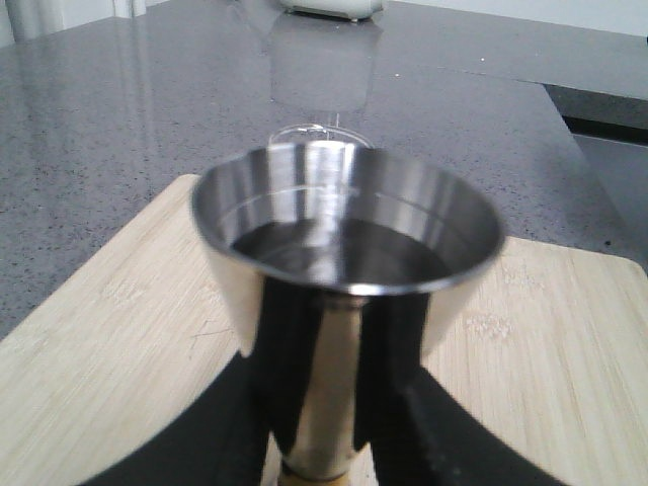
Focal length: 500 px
In terms of distance from the camera, by what margin does the spot at (540,251) exceed the spot at (266,274)?
Approximately 0.220 m
How far back from the lens is the spot at (522,424)?
Approximately 0.181 m
Which is the far one, the spot at (5,389) or the spot at (191,74)?
The spot at (191,74)
what is distance of the spot at (282,248) to the camera
Approximately 0.102 m
i need the depth for the spot at (122,368)
Approximately 0.180 m
